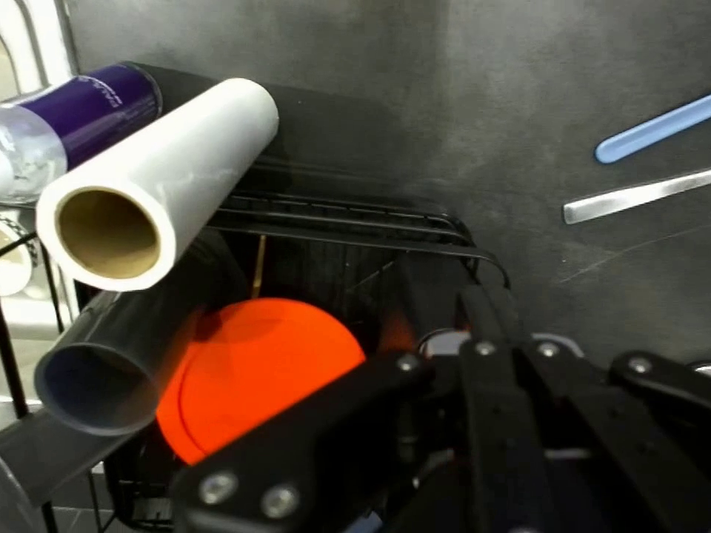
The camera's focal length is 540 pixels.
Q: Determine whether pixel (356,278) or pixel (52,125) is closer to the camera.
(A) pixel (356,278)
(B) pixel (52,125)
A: B
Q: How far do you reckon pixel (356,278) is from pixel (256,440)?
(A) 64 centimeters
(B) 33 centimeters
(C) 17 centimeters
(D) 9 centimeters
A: B
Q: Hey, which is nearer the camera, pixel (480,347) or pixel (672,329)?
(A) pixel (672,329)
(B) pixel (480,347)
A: B
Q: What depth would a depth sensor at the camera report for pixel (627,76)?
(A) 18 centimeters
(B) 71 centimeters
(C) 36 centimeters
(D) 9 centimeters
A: C
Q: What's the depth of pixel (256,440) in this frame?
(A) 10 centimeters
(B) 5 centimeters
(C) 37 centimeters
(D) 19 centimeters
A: A
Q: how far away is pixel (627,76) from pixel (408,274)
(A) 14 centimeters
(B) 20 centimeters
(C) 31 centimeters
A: B
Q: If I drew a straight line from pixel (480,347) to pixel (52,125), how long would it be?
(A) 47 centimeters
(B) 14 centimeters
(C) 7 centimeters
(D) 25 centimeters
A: D
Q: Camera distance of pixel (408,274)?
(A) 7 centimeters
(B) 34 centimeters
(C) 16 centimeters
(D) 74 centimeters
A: B
